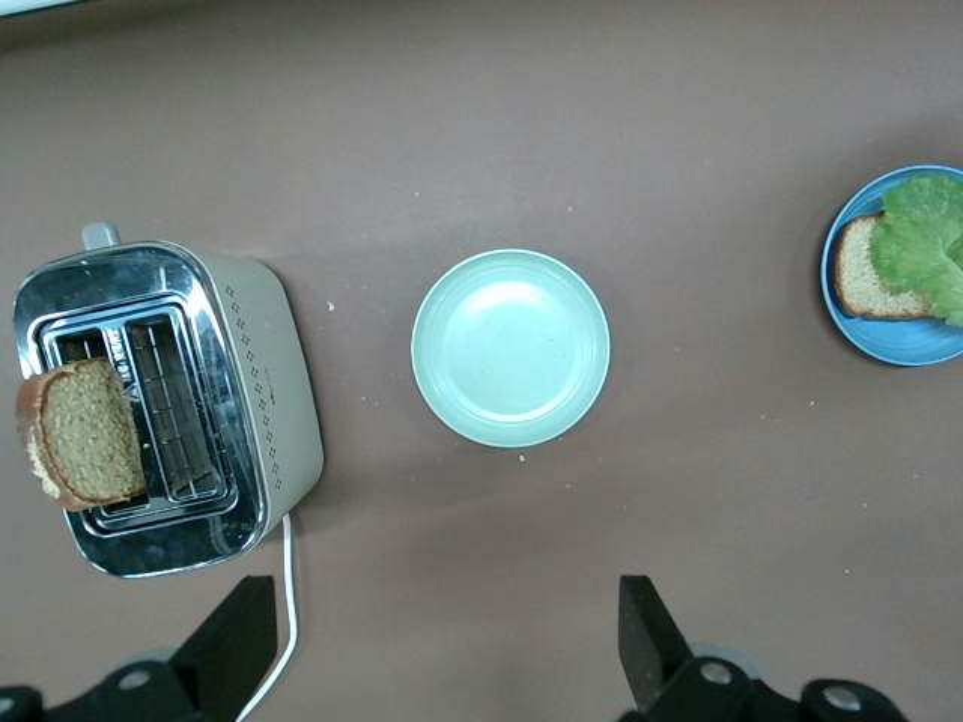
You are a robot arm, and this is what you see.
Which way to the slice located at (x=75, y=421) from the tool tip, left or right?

left

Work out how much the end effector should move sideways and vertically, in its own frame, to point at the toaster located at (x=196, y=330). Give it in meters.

0.201 meters left, 0.066 meters up

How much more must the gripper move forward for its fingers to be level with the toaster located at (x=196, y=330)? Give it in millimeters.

approximately 264 millimeters

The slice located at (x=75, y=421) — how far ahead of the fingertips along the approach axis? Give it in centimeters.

approximately 24.0 centimeters

